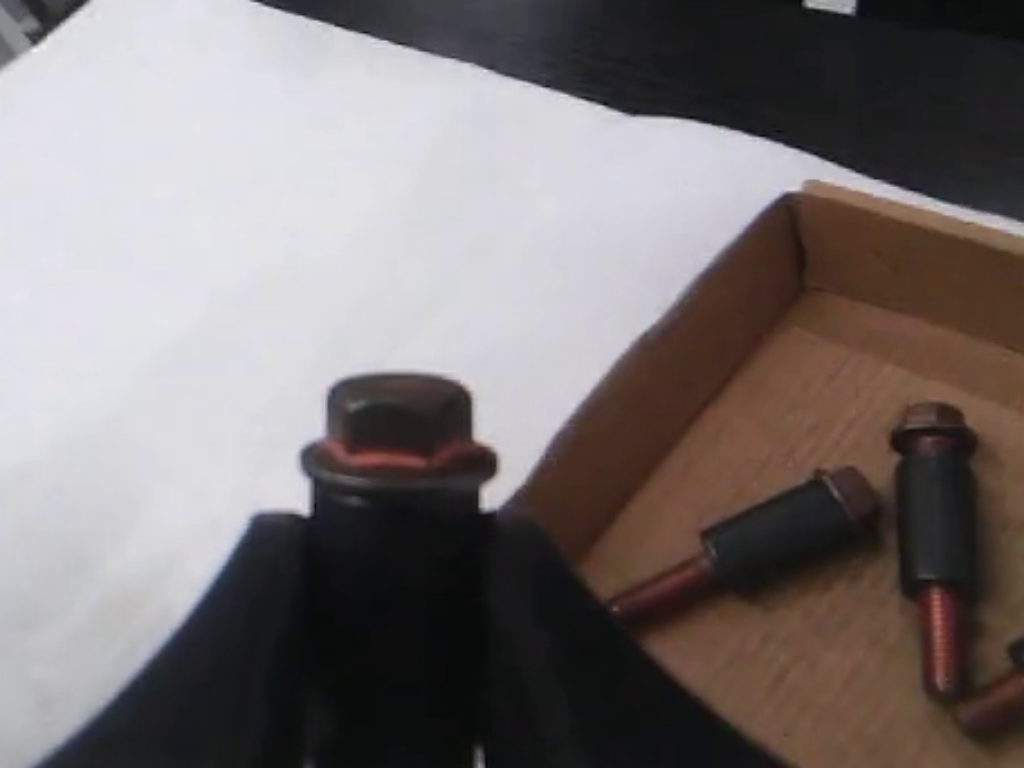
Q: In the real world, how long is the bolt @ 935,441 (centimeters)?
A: The estimate for the length of the bolt @ 935,441 is 7.5 centimeters.
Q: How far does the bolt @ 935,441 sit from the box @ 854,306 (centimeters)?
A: Measured point to point, the box @ 854,306 and the bolt @ 935,441 are 6.2 centimeters apart.
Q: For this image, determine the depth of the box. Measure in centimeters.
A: The camera sees the box at a depth of 33.4 centimeters.
